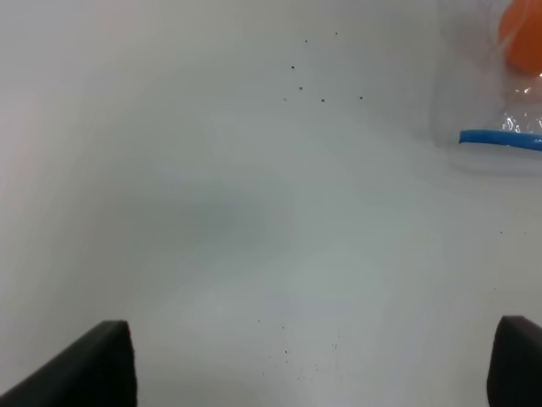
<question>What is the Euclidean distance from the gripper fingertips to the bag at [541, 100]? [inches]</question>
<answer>17.6 in</answer>
